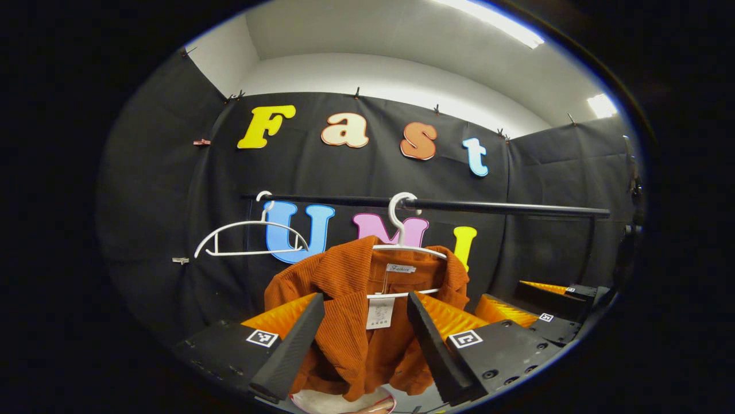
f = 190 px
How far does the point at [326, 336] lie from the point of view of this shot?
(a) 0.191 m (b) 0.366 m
(a) 0.191 m
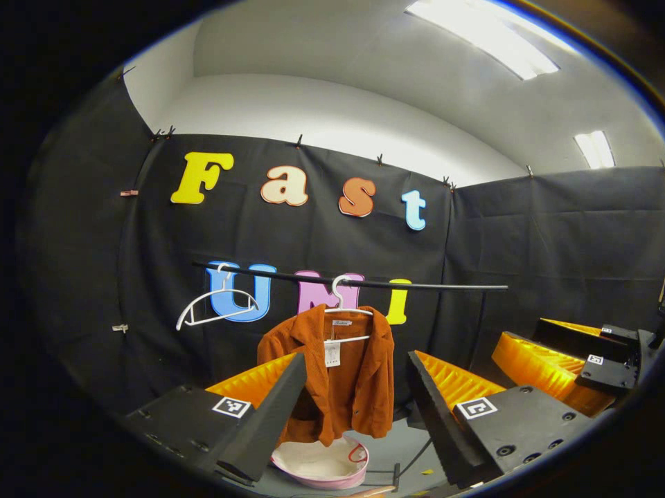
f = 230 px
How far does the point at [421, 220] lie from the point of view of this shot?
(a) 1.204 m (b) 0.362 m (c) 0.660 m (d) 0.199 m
(a) 1.204 m
